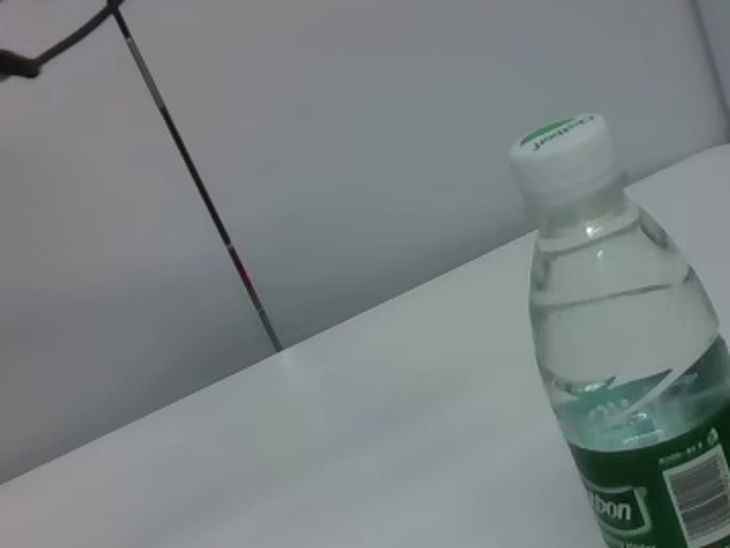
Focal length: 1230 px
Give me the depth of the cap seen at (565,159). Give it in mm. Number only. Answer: 354
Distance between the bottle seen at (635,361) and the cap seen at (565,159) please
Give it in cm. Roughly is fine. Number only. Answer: 6
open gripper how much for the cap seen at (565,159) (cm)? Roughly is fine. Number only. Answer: 3
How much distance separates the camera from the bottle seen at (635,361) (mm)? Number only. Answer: 372
